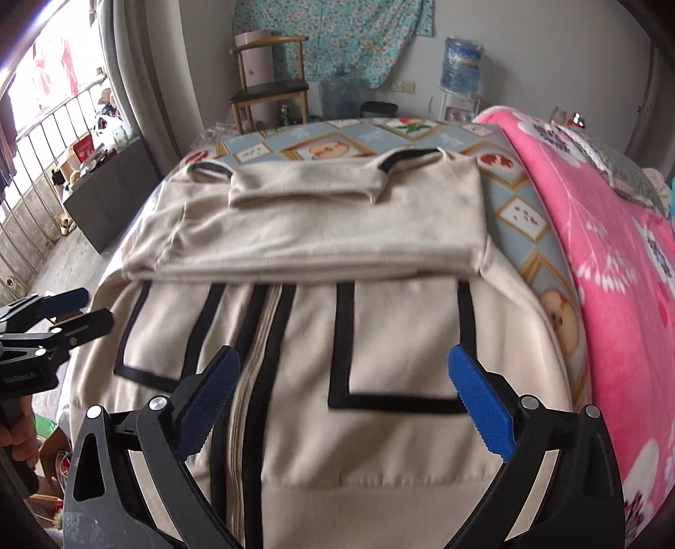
Straight-line distance, the cream jacket at pixel (321, 262) to the worktop at pixel (523, 220): 268 millimetres.
When the worktop at pixel (523, 220) and the cream jacket at pixel (321, 262) are compared by distance to the camera, the closer is the cream jacket.
Relative to the camera, the point at (382, 441) sits at a depth of 155 millimetres.
Comparing how far the point at (155, 150) and the point at (453, 180) are from the camera, the nearer is the point at (453, 180).
The point at (129, 218) lies at roughly 1027 millimetres from the camera.
Depth-wise, of the point at (444, 169) and the point at (314, 247), the nearer is the point at (314, 247).
The point at (417, 270) lies at roughly 237 millimetres from the camera.
